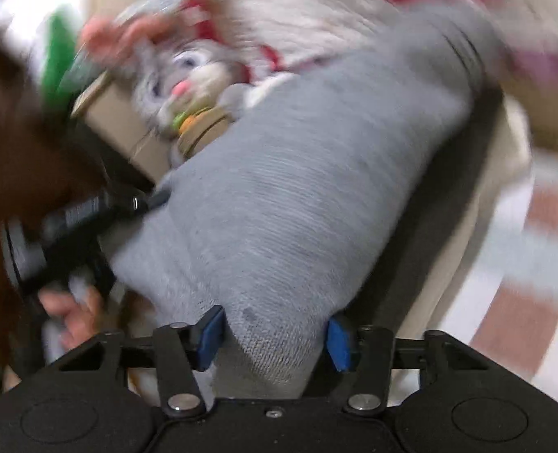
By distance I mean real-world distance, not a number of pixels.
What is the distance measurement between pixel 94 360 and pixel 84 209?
0.18 m

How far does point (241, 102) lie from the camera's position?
0.42 m

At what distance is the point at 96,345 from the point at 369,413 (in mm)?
76

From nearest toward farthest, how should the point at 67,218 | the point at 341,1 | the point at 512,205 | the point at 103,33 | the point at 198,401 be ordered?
the point at 198,401
the point at 67,218
the point at 512,205
the point at 341,1
the point at 103,33

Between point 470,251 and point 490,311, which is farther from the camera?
point 470,251

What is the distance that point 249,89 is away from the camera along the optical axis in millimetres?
420

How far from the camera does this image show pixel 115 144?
53.8 cm

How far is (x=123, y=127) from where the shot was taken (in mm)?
533

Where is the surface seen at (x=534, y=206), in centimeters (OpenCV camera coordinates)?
(24.9, -2.4, 21.9)

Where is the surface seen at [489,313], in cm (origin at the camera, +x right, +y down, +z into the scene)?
(17.3, 6.8, 19.9)

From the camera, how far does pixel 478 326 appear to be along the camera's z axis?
0.653ft

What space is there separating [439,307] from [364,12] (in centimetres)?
36.3

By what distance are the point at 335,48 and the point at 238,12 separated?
181 mm

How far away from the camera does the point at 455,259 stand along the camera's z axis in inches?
8.41

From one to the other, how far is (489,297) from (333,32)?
15.29 inches

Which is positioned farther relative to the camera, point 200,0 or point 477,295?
point 200,0

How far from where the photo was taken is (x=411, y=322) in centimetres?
19.6

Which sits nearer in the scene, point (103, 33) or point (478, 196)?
point (478, 196)

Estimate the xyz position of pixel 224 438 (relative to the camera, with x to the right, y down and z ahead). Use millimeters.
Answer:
(-10, 37, 44)

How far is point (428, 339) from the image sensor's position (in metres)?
0.09

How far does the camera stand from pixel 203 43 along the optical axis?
0.45 metres

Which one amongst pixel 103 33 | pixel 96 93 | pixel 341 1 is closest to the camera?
pixel 341 1

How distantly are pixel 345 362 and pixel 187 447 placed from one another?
62mm
